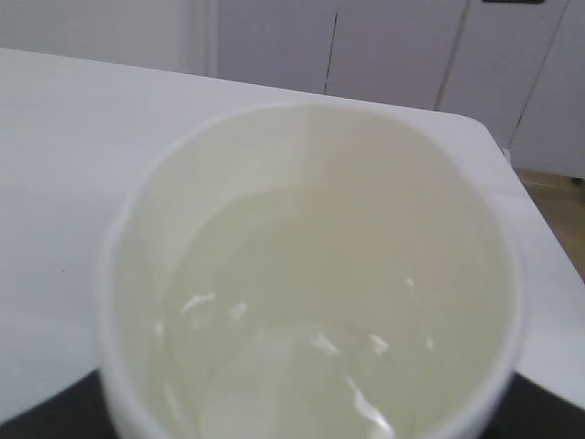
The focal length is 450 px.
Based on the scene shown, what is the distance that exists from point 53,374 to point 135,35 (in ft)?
2.868

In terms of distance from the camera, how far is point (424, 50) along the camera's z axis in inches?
55.20

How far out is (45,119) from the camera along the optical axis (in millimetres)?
375

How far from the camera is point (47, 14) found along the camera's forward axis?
0.655m

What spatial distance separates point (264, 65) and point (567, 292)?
1.304 m

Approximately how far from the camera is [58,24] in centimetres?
68.7

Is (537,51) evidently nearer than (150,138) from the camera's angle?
No

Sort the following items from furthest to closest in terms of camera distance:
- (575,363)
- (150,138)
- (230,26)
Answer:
(230,26) → (150,138) → (575,363)

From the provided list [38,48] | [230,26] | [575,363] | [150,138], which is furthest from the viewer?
[230,26]

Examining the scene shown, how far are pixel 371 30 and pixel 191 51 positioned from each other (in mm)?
548

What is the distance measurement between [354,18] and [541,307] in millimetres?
1267

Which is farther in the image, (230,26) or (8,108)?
(230,26)

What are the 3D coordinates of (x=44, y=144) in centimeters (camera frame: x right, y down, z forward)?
(-18.6, -4.5, 34.1)

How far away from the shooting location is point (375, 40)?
139.0cm

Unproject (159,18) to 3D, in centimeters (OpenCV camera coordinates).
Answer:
(-29.6, -41.3, 100.9)

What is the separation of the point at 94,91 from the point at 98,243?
0.238 m

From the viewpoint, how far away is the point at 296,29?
138.7 cm

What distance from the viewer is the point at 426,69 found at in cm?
143.5

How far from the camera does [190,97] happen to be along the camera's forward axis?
1.488 feet

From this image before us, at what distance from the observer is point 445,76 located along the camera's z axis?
145.4cm

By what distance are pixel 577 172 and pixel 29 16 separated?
1.822m

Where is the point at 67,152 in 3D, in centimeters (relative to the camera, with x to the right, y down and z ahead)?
(-16.7, -3.9, 33.6)

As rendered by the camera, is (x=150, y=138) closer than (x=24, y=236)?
No
